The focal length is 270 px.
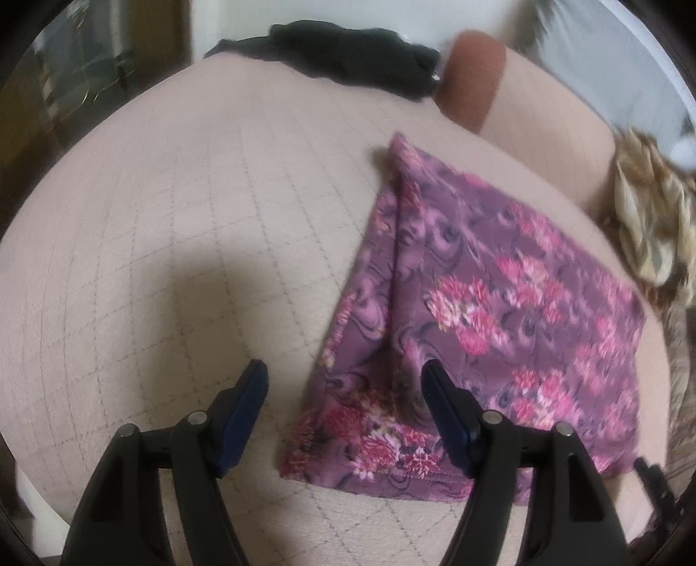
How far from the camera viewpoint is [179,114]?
0.893ft

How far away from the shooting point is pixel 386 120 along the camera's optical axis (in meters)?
0.322

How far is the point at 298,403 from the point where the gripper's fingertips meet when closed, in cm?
4.4

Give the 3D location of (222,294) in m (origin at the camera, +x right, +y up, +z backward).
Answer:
(-0.083, -0.002, -0.169)

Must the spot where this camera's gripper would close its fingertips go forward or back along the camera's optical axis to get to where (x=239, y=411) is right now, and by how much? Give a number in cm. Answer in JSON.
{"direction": "back", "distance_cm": 5.2}

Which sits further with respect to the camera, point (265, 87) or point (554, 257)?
point (265, 87)

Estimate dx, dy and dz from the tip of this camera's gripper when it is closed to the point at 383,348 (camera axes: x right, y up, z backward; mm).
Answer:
(24, 0, -31)

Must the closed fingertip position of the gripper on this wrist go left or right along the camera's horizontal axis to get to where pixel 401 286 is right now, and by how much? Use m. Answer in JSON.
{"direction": "right", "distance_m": 0.039}

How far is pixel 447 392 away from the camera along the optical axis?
0.088 m

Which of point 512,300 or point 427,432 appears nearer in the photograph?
point 427,432

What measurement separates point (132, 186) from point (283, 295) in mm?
214

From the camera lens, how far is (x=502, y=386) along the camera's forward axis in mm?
154

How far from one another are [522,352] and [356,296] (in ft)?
0.459

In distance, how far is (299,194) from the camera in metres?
0.223

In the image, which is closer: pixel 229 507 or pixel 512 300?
pixel 229 507

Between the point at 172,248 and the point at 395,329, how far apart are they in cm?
17.7

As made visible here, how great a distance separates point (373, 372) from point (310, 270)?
0.084 meters

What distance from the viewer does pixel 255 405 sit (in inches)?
3.65

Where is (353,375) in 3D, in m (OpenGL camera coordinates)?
(0.005, -0.048, -0.148)

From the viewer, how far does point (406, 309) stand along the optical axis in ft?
0.558

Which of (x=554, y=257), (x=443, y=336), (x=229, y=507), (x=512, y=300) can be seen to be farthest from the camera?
(x=554, y=257)

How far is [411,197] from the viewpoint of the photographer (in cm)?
21.5

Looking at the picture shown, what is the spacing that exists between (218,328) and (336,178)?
0.173 meters

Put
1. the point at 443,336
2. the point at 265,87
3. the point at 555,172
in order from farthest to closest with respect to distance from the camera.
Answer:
the point at 555,172
the point at 265,87
the point at 443,336

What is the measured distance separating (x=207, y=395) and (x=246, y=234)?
120mm

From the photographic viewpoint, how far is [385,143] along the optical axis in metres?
0.289

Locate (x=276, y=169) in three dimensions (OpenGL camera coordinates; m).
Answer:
(-0.067, 0.118, -0.235)
